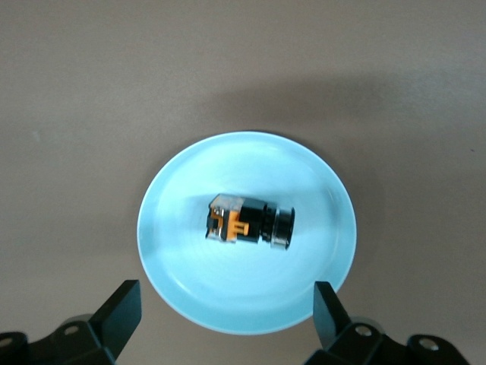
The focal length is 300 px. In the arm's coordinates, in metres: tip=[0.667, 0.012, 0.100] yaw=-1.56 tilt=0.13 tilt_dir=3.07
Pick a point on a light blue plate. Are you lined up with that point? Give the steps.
Light blue plate: pixel (241, 288)
Going straight down, the gripper lands at: (235, 229)
Error right in the picture ≈ 0.005 m
Error up in the picture ≈ -0.058 m
Picture right, in the arm's axes = (cos(yaw), sin(yaw)) = (cos(-1.56), sin(-1.56)) = (0.011, -1.000)
Picture up, in the arm's axes = (-sin(yaw), cos(yaw)) = (1.000, 0.011)
Move = error right × picture right + error up × picture up = 0.005 × (0.011, -1.000) + (-0.058) × (1.000, 0.011) = (-0.058, -0.006) m
New position = tip + move = (0.667, 0.012) + (-0.058, -0.006) = (0.609, 0.006) m
Length of the move = √((-0.058)² + (-0.006)²) = 0.058 m
Lined up (within 0.02 m)? 0.058 ≥ 0.02, so no
